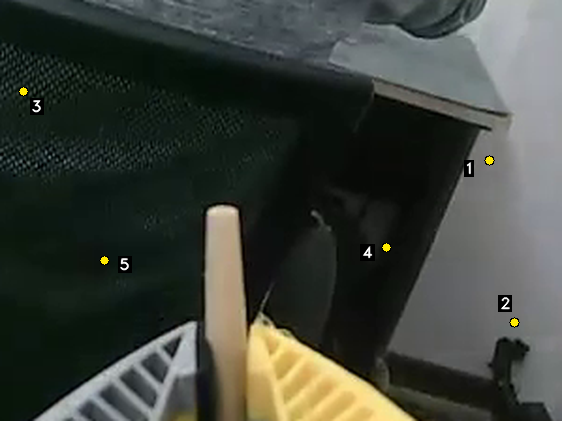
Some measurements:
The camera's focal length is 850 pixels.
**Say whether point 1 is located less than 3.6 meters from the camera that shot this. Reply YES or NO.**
YES

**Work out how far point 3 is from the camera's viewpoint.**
0.54 meters

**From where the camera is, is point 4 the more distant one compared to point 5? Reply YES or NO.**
YES

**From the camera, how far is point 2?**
1.56 meters

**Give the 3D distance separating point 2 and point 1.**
0.30 meters

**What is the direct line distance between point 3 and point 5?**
0.14 meters

